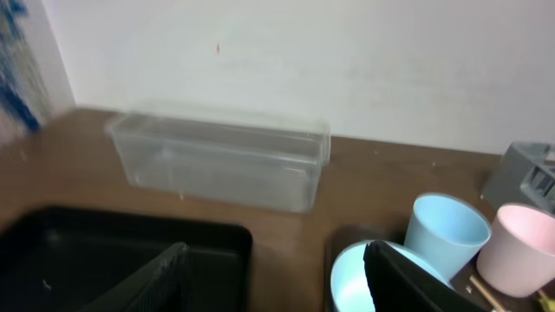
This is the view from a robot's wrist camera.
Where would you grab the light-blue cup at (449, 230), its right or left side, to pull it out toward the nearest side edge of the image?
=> Right.
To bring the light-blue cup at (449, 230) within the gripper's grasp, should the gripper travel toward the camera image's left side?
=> No.
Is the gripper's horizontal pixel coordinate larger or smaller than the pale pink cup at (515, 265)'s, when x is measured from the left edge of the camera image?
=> Smaller.
